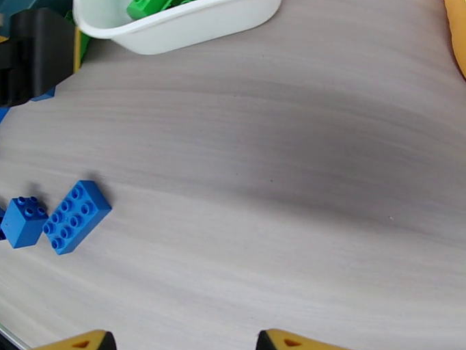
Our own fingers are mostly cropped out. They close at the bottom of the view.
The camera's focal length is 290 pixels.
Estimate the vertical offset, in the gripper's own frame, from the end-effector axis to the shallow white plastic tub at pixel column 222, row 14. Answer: Up: 4.7 in.
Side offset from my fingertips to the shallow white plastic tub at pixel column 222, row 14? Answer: Right: 0.7 in.
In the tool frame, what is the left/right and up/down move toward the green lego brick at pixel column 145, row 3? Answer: Left: 1.5 in and up: 5.5 in.
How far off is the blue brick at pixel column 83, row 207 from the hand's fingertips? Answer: About 6.3 in.
